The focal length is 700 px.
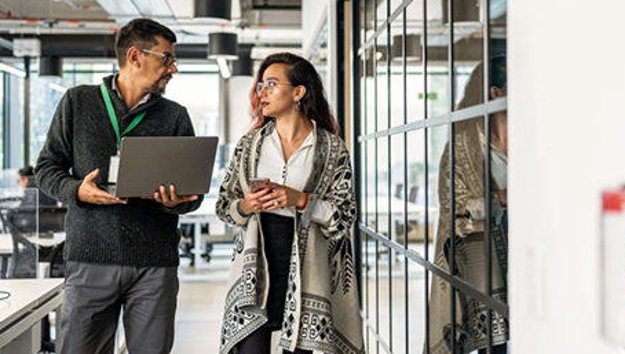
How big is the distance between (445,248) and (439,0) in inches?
28.5

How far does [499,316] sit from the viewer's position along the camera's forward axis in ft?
4.80

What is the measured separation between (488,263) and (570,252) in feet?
2.09

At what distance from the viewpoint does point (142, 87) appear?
2.57 meters

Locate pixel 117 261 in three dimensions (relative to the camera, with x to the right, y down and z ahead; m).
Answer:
(-0.67, 0.29, 2.45)

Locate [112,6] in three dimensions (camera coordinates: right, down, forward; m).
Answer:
(-2.33, -1.99, 8.33)

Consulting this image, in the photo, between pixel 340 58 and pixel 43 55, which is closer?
pixel 340 58

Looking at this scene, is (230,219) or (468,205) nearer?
(468,205)

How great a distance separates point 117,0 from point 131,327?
6.28m

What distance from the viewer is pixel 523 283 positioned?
1.09 meters

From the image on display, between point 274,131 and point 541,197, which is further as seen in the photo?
point 274,131

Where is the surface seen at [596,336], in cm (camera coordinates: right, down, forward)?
(36, 20, 85)

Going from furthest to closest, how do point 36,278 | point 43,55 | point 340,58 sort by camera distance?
point 43,55 → point 340,58 → point 36,278

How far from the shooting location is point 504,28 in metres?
1.40

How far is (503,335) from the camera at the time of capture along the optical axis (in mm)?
1445

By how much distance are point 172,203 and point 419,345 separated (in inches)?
37.7

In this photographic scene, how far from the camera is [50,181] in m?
2.49

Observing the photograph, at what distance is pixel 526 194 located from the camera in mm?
1088

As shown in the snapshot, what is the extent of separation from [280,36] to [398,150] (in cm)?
932

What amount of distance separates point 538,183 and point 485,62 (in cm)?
57

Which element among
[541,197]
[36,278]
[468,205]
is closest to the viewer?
[541,197]

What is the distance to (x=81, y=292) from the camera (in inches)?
97.5

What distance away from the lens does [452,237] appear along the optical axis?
1895 millimetres
